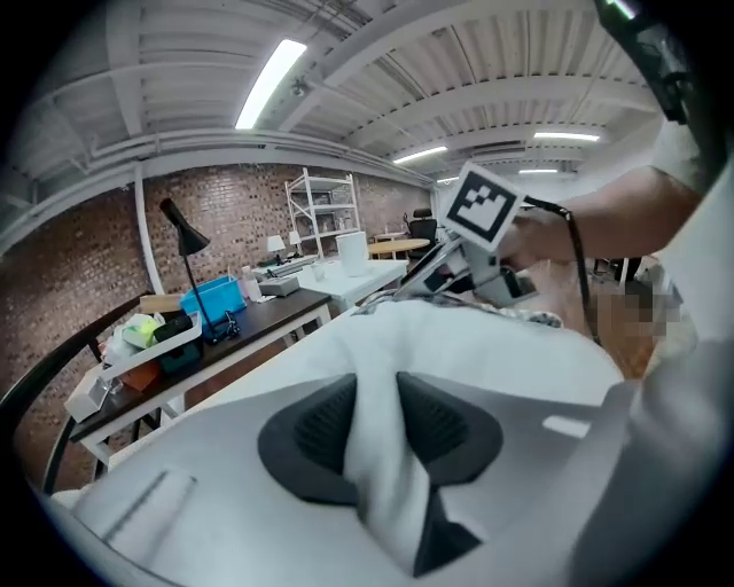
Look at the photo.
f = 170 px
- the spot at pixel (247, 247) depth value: 2.197 meters
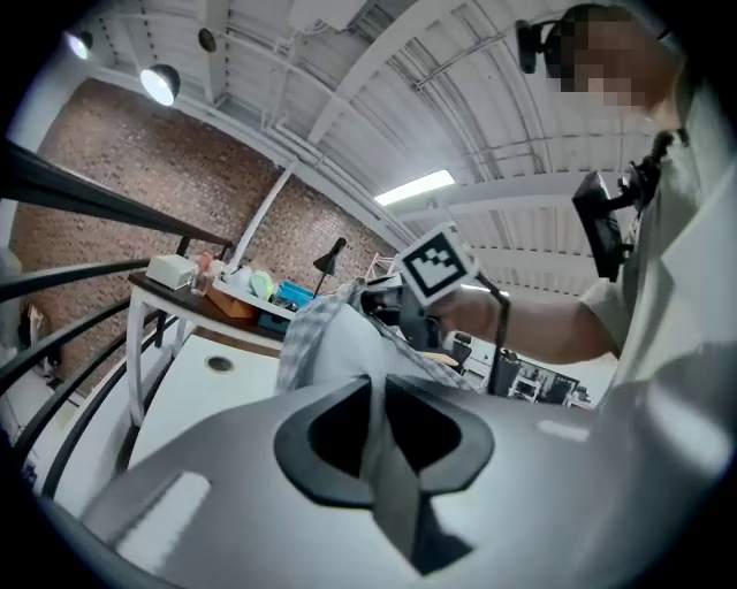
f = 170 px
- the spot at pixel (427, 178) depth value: 1.554 meters
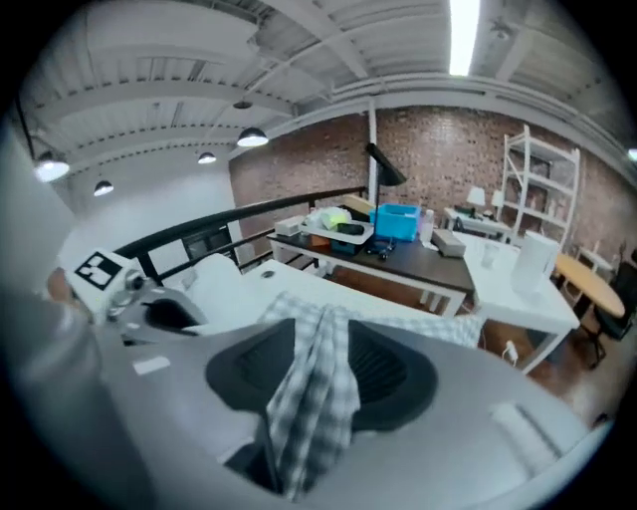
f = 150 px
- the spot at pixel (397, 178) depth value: 0.628 meters
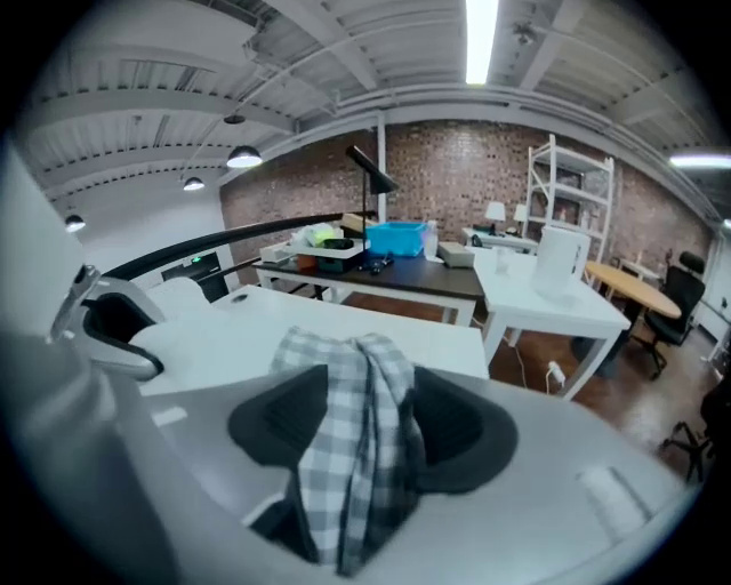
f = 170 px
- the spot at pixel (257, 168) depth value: 3.449 meters
